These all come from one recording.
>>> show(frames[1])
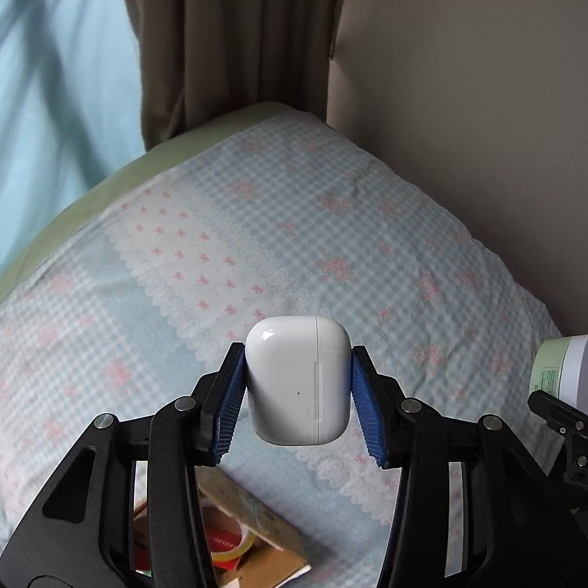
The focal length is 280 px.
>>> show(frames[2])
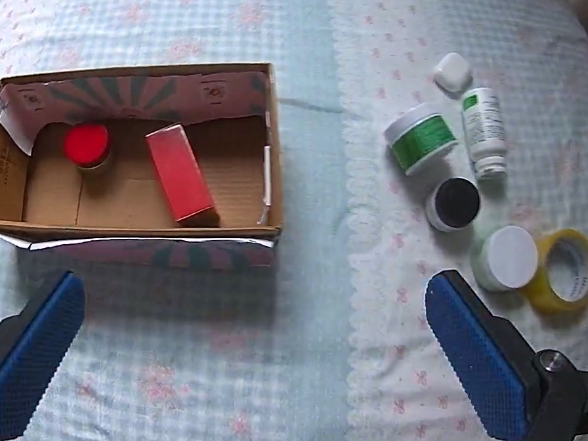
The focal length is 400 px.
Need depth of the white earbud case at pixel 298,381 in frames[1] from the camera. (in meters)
About 0.099 meters.

